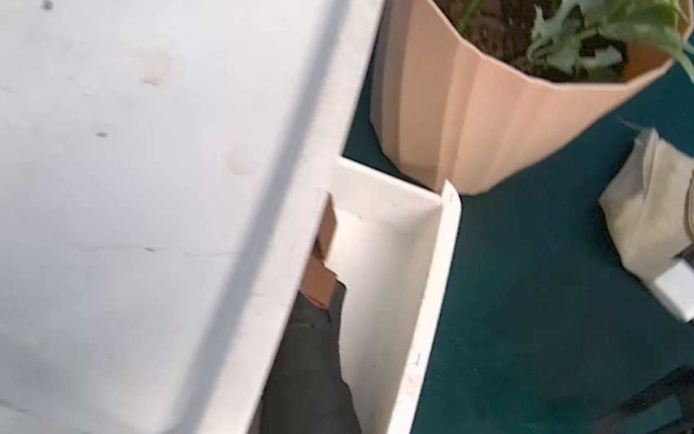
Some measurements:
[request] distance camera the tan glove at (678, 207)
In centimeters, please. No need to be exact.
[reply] 55
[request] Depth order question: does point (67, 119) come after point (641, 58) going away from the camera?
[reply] no
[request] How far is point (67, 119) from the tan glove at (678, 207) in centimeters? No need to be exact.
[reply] 53
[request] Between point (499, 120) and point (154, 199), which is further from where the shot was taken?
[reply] point (499, 120)
